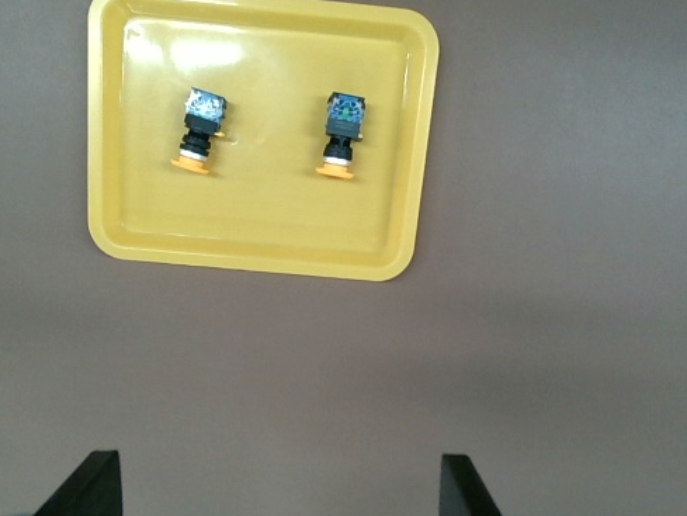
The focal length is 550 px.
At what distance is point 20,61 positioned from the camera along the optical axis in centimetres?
53.6

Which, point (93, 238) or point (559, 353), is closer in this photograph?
point (93, 238)

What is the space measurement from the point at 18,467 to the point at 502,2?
29.27 inches

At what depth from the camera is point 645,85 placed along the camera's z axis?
56.9 cm

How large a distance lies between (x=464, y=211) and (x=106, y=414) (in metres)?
0.465

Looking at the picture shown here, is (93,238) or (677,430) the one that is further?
(677,430)

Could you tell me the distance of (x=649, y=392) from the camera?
0.636 meters

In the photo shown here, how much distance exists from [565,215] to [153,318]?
0.462 m

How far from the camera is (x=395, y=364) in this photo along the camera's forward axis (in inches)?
24.26

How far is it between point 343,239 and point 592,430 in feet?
1.218

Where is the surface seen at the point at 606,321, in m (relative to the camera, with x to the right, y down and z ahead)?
(0.294, 0.071, 0.616)

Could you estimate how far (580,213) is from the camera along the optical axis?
1.942 ft

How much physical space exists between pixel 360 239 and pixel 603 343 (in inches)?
11.86

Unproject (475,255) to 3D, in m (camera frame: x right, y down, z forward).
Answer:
(0.143, -0.003, 0.596)

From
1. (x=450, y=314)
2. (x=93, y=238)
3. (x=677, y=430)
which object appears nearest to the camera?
(x=93, y=238)

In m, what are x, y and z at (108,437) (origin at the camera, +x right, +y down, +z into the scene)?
(-0.274, 0.210, 0.618)

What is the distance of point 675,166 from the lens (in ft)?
1.924

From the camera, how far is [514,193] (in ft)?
1.919

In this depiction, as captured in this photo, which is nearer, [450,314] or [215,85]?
[215,85]

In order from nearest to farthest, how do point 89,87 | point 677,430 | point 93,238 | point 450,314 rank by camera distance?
1. point 89,87
2. point 93,238
3. point 450,314
4. point 677,430

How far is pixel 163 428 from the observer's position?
61.9cm

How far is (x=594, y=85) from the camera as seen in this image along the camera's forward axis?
567mm

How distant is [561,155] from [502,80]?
0.100 m
